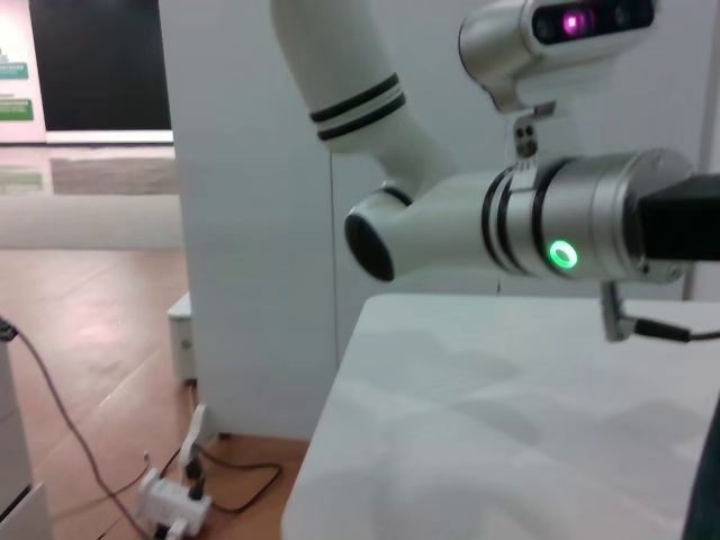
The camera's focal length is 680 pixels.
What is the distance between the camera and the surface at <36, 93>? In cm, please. 484.5cm.
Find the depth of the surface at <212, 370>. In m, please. 1.703m.
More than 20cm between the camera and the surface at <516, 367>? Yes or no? Yes.
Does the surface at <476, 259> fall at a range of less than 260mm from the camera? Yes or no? No.
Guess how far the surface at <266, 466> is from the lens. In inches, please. 66.7in.
